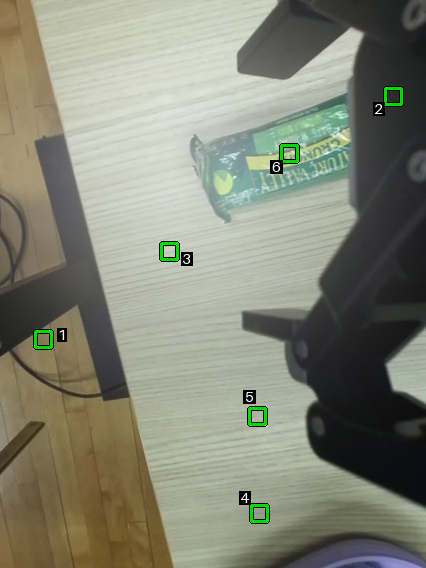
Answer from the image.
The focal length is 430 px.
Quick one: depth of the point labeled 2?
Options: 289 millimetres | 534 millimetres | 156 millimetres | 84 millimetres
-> 84 millimetres
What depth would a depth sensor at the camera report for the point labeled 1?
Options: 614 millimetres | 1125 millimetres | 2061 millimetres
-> 1125 millimetres
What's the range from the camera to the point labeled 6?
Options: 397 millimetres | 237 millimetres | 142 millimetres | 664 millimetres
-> 237 millimetres
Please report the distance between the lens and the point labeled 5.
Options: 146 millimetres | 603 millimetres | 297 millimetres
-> 297 millimetres
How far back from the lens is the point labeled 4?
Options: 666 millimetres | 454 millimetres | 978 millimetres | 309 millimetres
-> 309 millimetres
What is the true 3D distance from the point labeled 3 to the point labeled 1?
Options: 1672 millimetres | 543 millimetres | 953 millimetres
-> 953 millimetres
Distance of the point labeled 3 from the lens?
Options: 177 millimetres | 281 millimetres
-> 281 millimetres
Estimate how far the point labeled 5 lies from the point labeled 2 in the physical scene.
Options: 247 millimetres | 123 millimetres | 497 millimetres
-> 247 millimetres
